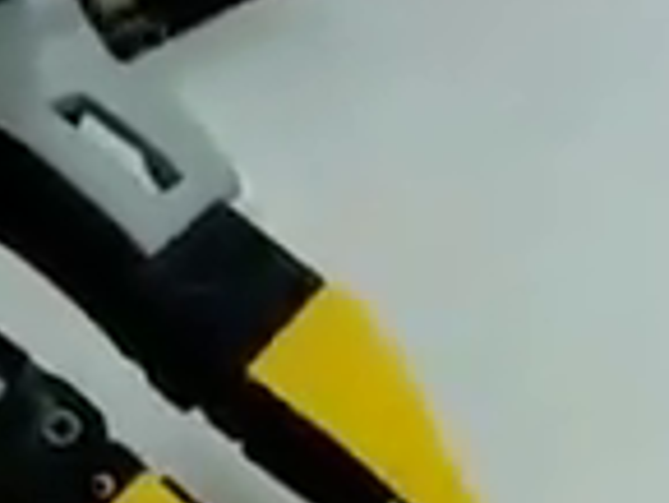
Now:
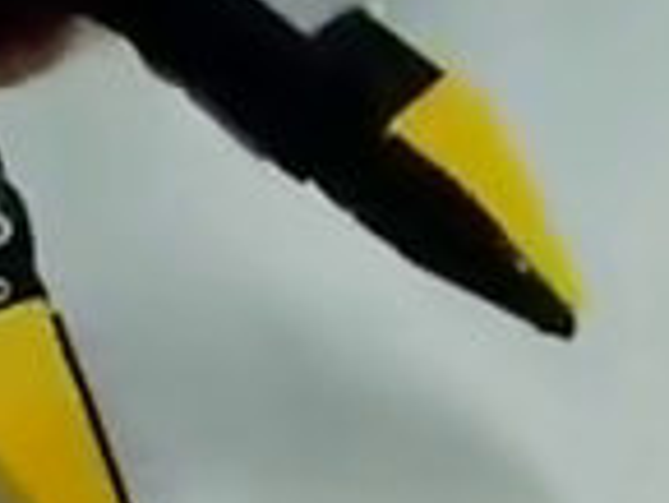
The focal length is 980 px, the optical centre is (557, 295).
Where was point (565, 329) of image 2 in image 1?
moved
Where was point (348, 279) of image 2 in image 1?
hidden
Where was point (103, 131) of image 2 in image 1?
hidden
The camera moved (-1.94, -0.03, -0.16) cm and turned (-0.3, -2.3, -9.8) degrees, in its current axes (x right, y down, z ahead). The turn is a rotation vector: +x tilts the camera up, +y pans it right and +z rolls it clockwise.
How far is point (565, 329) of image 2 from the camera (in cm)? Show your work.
In image 1: it moved, so can't triangulate
Estimated depth ≈ 18.0 cm
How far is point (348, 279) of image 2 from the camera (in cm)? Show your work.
In image 1: hidden, so can't triangulate
Estimated depth ≈ 26.3 cm
